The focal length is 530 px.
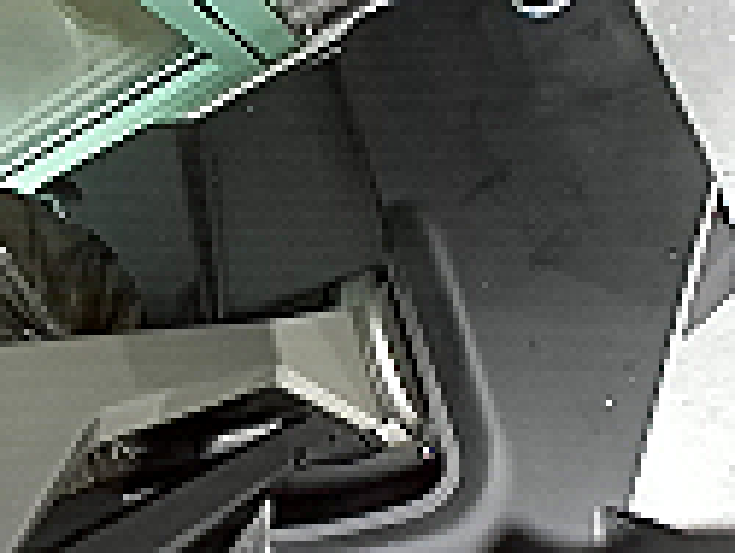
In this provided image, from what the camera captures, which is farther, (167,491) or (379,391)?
(379,391)

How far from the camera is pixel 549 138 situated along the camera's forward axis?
1.303ft

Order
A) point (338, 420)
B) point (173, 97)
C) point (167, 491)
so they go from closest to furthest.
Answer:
1. point (167, 491)
2. point (338, 420)
3. point (173, 97)

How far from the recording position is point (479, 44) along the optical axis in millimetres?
425

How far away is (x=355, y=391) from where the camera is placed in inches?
12.02

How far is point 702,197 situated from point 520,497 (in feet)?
0.782

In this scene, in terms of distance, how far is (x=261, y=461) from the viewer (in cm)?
23.9

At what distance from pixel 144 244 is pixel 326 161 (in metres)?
0.204

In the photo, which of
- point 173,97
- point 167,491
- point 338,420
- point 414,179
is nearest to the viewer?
point 167,491

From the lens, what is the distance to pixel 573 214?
383 millimetres

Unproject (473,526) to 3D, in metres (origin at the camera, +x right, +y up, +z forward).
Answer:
(0.074, -0.175, 0.371)

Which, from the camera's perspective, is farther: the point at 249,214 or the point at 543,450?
the point at 249,214

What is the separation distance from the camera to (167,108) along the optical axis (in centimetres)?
84.7

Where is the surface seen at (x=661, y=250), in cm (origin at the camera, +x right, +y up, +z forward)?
(20.0, 1.8, 36.2)

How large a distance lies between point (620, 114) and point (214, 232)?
356mm

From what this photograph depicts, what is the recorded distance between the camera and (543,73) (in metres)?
0.406

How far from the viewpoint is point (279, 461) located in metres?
0.250

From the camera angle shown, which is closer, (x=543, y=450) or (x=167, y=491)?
(x=167, y=491)

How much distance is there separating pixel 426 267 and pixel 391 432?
0.441 feet

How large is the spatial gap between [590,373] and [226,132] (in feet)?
1.271

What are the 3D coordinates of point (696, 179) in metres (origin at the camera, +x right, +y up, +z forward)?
(0.223, 0.066, 0.361)

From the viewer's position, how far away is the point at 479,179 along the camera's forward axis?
1.339ft

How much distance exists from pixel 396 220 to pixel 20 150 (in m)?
0.809
